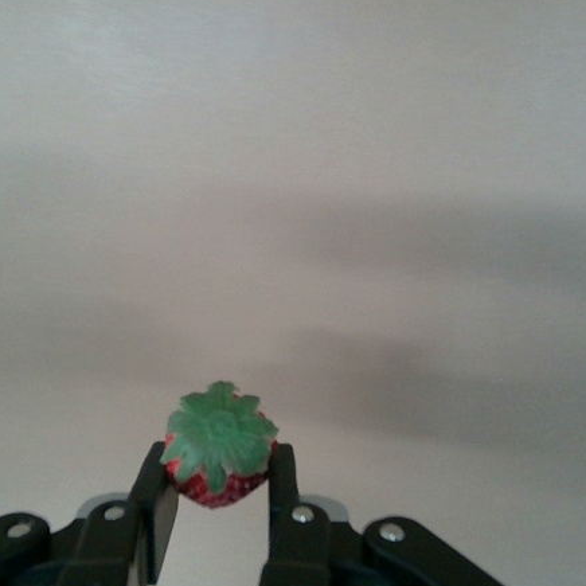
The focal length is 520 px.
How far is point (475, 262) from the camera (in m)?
0.240
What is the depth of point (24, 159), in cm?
25.3
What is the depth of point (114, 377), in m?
0.282
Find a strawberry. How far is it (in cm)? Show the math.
Position in the image: (221, 441)
Endpoints: (188, 395), (247, 493)
Size in the image = √((247 − 188)² + (493 − 395)²) = 114 px
Actual size ≈ 3.2 cm
Distance from the camera = focal length × actual size ÷ size in the image = 520 × 3.2 ÷ 114 = 14.6 cm
